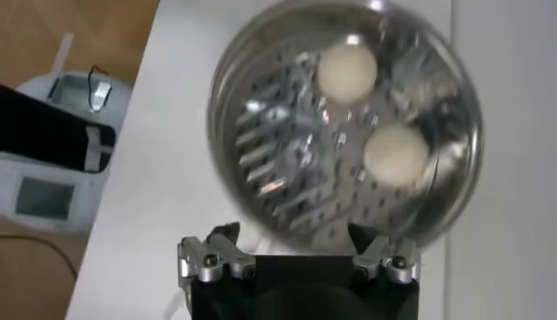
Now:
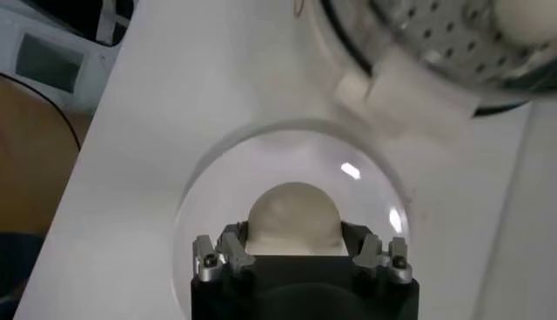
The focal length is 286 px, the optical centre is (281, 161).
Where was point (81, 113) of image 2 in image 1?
[75, 234]
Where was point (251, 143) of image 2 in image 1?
hidden
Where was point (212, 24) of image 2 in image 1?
[167, 188]
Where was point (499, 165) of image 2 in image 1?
[427, 255]
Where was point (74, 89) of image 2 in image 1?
[68, 217]
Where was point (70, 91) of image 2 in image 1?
[65, 219]
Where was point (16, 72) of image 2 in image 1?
[16, 211]
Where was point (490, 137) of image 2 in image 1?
hidden
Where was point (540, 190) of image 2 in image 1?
[467, 270]
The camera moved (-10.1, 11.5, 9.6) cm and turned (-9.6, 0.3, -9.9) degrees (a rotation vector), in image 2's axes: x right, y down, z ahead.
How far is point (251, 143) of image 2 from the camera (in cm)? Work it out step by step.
Same point in image 1: hidden, so can't triangulate
Depth ≈ 36.3 cm
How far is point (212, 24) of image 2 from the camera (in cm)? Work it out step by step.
Same point in image 1: (167, 188)
Lens distortion: small
With the camera's turn undone = (167, 188) rotated by (9.6, -0.3, 9.9) degrees = (166, 120)
Shift in y = 120 − 24 = 96 px
Pixels from centre = 120 − 161 = -41 px
Depth = (focal length × move down − pixels from centre × move ahead) ÷ shift = (286 × 11.5 − (-41) × 9.6) ÷ 96 = (3289 − (-393.6)) ÷ 96 = 3682.6 ÷ 96 = 38.4 cm
